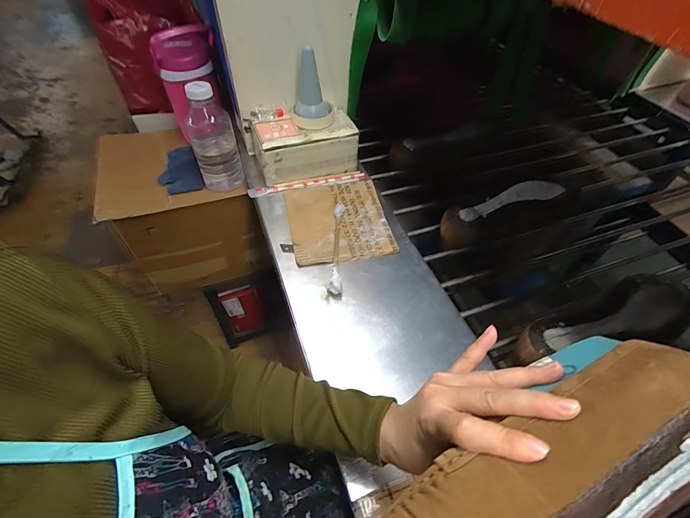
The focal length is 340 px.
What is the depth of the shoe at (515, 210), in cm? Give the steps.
Opposite edges: (440, 238), (573, 194)
Physical size across the line of sight ~ 27.4 cm
Size in the image = sqrt((573 - 440)**2 + (238 - 194)**2) = 140 px
Distance from the camera = focal length * physical size / size in the image = 340 * 27.4 / 140 = 66.5 cm
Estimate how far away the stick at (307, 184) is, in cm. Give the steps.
Opposite edges: (248, 194), (367, 174)
Physical size across the line of sight ~ 24.1 cm
Size in the image = sqrt((367 - 248)**2 + (194 - 174)**2) = 121 px
Distance from the camera = focal length * physical size / size in the image = 340 * 24.1 / 121 = 67.7 cm
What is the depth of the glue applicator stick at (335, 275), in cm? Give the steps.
Opposite edges: (337, 202), (334, 297)
Physical size across the line of sight ~ 15.9 cm
Size in the image = sqrt((337 - 334)**2 + (297 - 202)**2) = 95 px
Distance from the camera = focal length * physical size / size in the image = 340 * 15.9 / 95 = 56.9 cm
